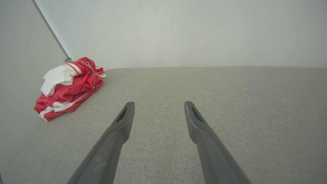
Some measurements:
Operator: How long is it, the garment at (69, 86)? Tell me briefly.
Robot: Probably 21.5 centimetres.
